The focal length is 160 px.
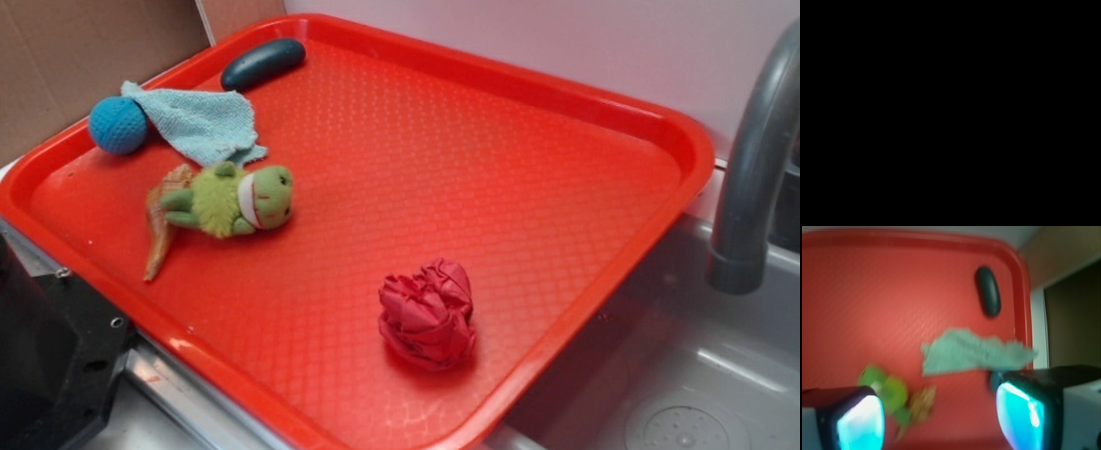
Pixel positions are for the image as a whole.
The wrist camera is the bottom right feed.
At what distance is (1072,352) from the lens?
22.0 centimetres

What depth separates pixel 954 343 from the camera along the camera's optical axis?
20.3 centimetres

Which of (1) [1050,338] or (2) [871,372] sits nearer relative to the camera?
(2) [871,372]

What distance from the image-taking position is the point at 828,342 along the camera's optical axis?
0.192 m

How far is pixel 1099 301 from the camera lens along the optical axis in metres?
0.179

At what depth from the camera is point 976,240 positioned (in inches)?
9.22

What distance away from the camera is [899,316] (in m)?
0.213

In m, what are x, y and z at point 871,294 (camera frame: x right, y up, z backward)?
(-0.109, 0.060, -0.209)

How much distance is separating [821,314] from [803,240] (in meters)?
0.118

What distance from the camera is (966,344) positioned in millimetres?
200

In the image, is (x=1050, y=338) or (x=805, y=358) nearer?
(x=805, y=358)

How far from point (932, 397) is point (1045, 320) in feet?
0.702

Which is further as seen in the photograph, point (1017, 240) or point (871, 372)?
point (1017, 240)

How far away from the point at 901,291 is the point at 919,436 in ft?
0.652

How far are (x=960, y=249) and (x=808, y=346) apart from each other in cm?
25.4

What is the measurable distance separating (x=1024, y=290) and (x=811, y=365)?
31.5 cm

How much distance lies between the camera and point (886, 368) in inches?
7.99

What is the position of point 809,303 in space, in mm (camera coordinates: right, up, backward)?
(-192, 47, -191)

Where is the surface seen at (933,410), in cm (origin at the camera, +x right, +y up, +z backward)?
(-2.4, -9.7, -20.8)

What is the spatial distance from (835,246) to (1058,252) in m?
0.298

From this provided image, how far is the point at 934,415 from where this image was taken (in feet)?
0.682
